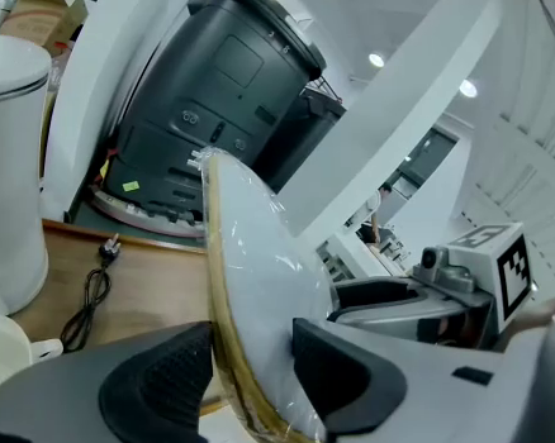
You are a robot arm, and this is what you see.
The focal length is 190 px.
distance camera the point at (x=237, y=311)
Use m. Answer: 0.091 m.
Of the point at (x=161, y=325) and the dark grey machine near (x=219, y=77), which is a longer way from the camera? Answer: The dark grey machine near (x=219, y=77).
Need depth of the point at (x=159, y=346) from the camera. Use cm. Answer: 5.4 cm.
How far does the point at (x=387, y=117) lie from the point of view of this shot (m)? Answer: 0.592 m.
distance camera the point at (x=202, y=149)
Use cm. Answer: 65.4 cm.
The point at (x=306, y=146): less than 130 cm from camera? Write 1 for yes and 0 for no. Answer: 1
